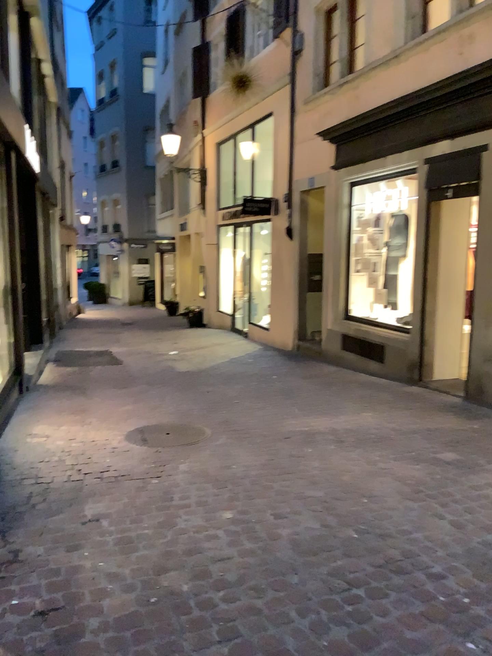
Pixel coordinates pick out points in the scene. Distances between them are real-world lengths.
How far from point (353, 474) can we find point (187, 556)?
1440mm

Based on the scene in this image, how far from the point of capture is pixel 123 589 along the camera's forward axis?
2.27 m

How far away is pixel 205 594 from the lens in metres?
2.25

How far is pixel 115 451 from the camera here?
403 cm

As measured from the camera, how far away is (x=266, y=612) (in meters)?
2.13

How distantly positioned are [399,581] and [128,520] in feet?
4.59

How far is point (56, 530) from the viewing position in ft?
9.06

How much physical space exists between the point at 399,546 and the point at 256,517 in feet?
2.47

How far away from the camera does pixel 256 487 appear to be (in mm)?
3379

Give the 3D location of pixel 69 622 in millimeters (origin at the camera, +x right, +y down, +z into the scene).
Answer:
(-665, 1142, 2059)

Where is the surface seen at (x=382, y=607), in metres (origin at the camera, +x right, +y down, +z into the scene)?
(0.54, 1.14, 2.16)

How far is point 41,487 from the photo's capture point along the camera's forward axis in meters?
3.31

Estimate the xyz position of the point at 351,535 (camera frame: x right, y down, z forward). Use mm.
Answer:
(533, 1080, 2738)

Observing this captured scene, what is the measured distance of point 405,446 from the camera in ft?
13.6

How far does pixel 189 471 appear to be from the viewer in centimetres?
365
